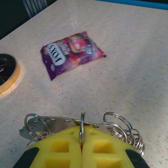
How much distance separates the camera from point (6,138)? Report lengths in centimeters. Return JSON. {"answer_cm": 27.2}
Looking at this photo, what's the depth of point (15,155)? Report lengths in centimeters. Return JSON. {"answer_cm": 25.1}
Need depth of point (163,50) from the camera. Report lengths in centimeters. Return JSON. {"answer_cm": 38.3}
point (18,85) further than 20 centimeters from cam
Return JSON. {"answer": true}
In this image, is point (103,112) over 36 centimeters away from the camera? Return JSON. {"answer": false}
Which of point (8,158) and point (108,75) is at the greater distance from the camera? Return JSON. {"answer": "point (108,75)"}
